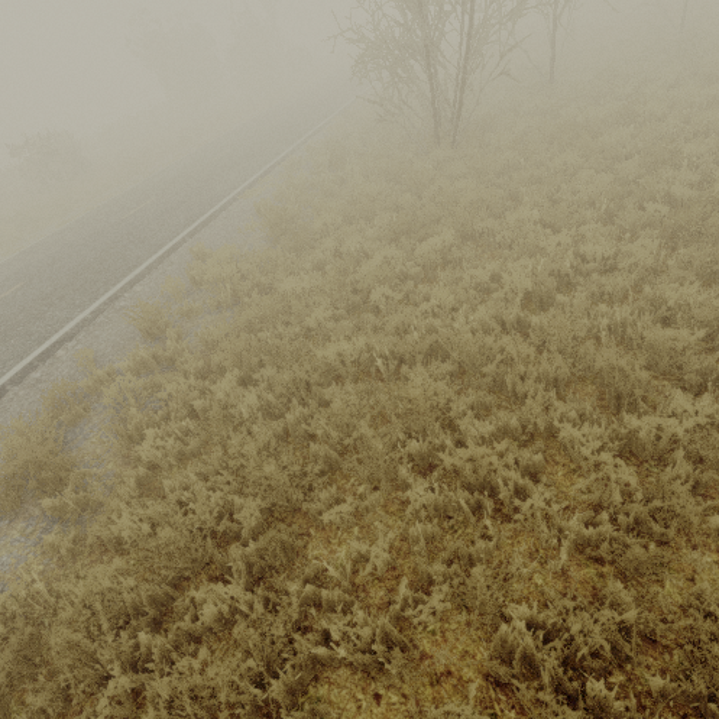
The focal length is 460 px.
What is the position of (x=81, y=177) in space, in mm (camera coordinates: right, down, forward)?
(-14969, -9811, 24083)

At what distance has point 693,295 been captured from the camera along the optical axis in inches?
211

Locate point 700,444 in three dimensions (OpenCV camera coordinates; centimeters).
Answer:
(305, 76, 431)

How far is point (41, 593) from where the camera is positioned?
4.23 m

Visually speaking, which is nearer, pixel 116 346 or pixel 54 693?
pixel 54 693

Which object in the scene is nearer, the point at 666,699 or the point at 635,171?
the point at 666,699

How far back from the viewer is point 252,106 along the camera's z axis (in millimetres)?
30825

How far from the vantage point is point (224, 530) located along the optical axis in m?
4.51

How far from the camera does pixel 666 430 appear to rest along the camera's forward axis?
4.13 m

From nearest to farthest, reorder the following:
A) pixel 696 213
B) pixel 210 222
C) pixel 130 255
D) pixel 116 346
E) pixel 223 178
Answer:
1. pixel 696 213
2. pixel 116 346
3. pixel 130 255
4. pixel 210 222
5. pixel 223 178

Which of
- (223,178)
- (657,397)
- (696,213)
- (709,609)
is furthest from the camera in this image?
(223,178)

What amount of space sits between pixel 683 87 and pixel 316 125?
1379cm

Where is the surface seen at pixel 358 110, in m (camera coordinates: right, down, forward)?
(-0.10, -10.73, 19.87)

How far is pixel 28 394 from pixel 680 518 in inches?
351

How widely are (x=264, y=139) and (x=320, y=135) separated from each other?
2748 millimetres

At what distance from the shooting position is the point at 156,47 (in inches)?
1350

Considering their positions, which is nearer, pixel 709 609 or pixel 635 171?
pixel 709 609

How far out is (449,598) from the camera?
11.8ft

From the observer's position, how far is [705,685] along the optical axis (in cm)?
279

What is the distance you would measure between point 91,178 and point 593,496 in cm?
2728

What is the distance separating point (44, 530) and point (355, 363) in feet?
13.8

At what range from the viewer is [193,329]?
8.04 m
